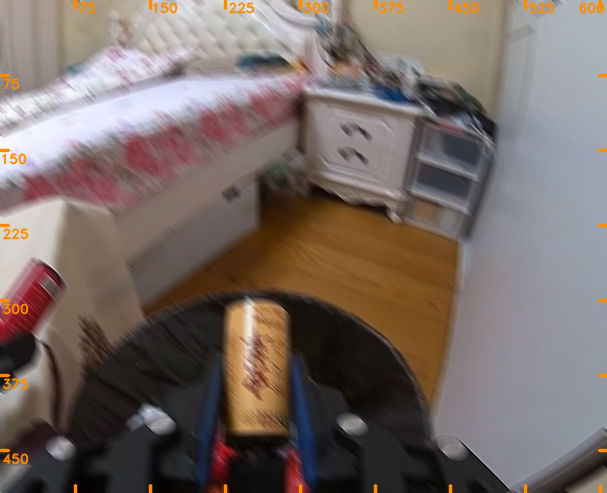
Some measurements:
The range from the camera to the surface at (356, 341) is 28 cm.
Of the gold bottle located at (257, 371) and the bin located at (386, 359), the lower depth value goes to the gold bottle.
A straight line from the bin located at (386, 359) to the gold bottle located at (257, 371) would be 19 cm long.
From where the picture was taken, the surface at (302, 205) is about 161 cm away.
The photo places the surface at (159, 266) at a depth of 98 cm.
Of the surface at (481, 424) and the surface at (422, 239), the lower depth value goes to the surface at (481, 424).
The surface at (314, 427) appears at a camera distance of 7 cm.
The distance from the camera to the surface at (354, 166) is 151 cm.
